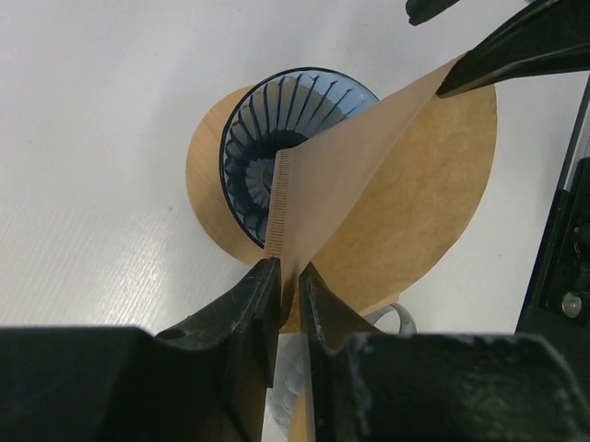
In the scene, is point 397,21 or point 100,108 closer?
point 100,108

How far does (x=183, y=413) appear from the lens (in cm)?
4.9

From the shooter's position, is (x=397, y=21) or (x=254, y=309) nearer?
(x=254, y=309)

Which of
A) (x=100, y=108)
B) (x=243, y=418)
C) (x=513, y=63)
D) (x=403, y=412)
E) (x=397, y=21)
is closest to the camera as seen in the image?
(x=403, y=412)

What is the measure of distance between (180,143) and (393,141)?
215 mm

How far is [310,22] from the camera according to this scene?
1.112ft

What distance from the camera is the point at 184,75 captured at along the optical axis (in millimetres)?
302

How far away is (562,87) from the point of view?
1.435ft

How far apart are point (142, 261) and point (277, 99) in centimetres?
18.0

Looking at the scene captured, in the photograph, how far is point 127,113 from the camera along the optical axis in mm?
287

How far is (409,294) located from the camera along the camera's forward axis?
35.5 cm

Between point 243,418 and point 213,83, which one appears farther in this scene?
point 213,83

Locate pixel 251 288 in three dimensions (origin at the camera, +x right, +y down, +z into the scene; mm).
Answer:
(-14, 19, 105)

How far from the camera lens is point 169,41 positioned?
299 millimetres

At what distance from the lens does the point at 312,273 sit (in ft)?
0.400

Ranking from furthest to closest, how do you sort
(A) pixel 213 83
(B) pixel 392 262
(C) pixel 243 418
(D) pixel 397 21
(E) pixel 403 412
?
(D) pixel 397 21 → (A) pixel 213 83 → (B) pixel 392 262 → (C) pixel 243 418 → (E) pixel 403 412

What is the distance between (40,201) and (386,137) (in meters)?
0.260

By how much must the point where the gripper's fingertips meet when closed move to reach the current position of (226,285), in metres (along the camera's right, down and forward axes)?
(-0.056, 0.035, 0.153)

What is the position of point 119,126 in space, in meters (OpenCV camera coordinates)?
(-0.143, -0.078, 0.285)

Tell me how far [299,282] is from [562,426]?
89 millimetres

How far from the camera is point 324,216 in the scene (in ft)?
0.439

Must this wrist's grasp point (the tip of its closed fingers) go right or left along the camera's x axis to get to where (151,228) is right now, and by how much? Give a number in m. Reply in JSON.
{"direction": "left", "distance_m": 0.113}

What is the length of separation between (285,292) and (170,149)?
8.33 inches

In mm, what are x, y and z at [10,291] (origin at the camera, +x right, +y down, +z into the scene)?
(-208, 48, 257)

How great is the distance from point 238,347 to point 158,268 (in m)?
0.242

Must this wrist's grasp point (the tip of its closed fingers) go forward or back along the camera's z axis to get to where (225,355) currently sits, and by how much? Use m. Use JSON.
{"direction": "back", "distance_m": 0.091}

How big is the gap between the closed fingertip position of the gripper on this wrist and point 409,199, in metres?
0.058
